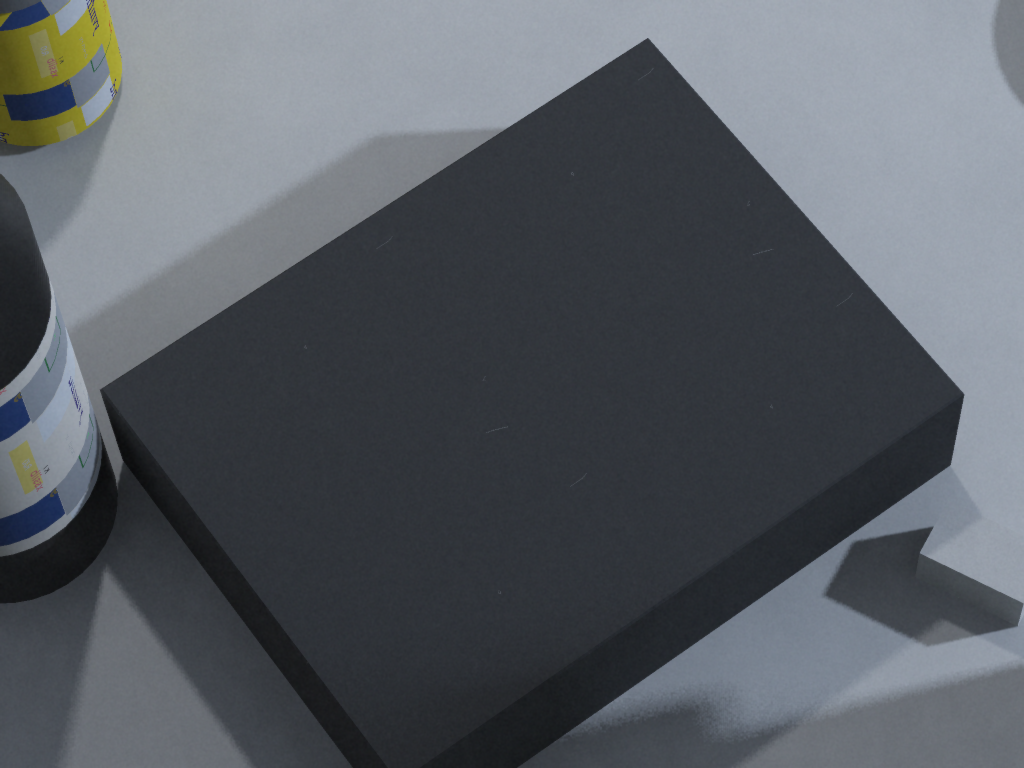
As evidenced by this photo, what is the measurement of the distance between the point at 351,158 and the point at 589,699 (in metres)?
0.24

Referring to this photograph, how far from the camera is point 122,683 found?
116.2 cm

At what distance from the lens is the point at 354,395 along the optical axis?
1.14m

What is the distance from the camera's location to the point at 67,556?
116.4 centimetres

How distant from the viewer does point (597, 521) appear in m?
1.12

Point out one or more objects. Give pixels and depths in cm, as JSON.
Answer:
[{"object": "box", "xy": [534, 426], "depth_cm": 113.6}]

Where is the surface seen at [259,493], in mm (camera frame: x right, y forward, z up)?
(-85, 1129, -37)

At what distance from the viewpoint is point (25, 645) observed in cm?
117.0

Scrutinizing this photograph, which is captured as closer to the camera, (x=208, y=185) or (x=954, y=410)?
(x=954, y=410)

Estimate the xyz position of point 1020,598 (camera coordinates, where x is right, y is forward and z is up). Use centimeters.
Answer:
(17.2, 114.3, -7.3)

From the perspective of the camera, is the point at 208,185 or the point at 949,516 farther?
the point at 208,185

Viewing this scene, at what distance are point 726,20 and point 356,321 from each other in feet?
0.70

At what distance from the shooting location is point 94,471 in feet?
3.77

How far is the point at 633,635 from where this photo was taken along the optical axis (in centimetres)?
111.3

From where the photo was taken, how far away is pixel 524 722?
3.646 feet

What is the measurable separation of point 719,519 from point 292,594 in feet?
0.47

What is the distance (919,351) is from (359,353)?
0.625ft
